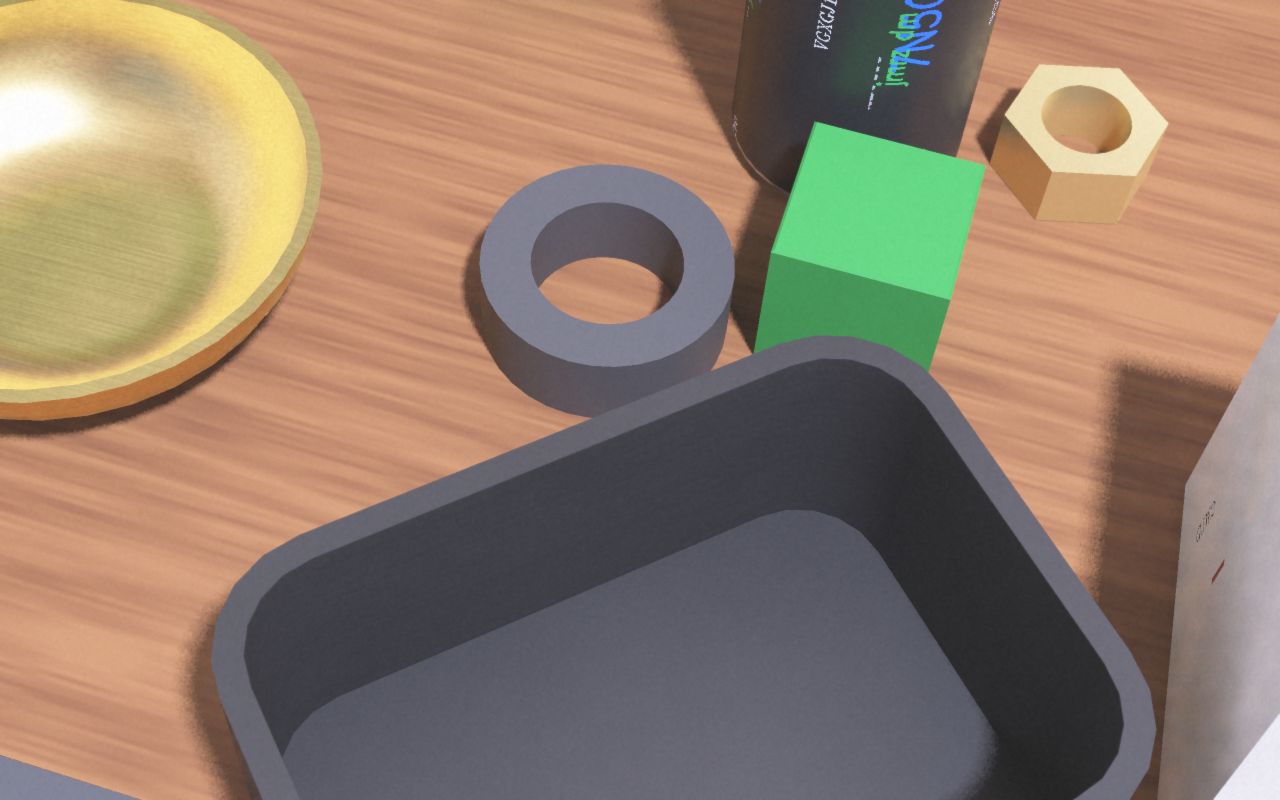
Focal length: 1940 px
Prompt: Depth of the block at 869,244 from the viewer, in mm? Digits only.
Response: 386

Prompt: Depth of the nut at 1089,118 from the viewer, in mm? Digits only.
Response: 448

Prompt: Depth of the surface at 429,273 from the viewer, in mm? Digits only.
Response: 422

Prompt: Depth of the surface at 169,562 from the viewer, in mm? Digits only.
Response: 380

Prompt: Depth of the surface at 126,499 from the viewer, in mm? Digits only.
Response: 387

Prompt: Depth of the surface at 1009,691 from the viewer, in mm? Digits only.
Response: 352

